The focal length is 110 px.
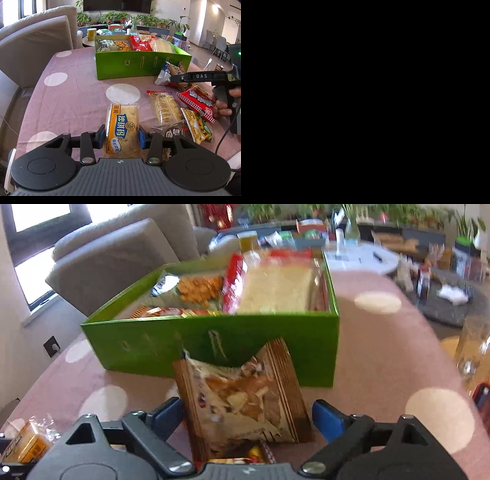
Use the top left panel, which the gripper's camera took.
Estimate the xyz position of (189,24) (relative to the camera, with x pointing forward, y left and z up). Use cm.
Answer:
(266.9, -242.0, 266.5)

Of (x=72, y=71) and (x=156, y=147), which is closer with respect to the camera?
(x=156, y=147)

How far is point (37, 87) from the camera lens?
23.6cm

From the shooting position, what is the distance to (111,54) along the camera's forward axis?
22.4cm

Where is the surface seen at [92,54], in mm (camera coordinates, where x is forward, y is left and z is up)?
(386, 101, 173)

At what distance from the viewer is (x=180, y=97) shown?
18.8 cm

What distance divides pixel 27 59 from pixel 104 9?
2238 mm

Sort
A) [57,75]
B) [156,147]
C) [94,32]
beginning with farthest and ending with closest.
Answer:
[94,32] > [57,75] > [156,147]

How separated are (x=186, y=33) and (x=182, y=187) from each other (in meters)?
3.37

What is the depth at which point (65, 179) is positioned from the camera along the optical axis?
0.04 meters

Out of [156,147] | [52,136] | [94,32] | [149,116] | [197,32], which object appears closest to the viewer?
[156,147]

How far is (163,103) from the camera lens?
0.19m

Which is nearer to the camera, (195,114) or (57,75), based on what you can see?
(195,114)

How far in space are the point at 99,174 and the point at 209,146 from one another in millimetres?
201

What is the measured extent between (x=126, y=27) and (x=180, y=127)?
140.2cm

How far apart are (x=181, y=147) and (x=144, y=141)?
0.04 metres

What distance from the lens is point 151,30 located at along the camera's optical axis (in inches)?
88.65

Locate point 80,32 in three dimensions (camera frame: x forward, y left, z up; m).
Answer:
(0.832, 0.355, 0.611)

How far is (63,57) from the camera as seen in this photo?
1.210 feet

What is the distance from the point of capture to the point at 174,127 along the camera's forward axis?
147 mm

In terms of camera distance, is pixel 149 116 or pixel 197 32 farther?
pixel 197 32

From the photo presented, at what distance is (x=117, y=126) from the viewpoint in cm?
12.5

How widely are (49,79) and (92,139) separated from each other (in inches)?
10.02
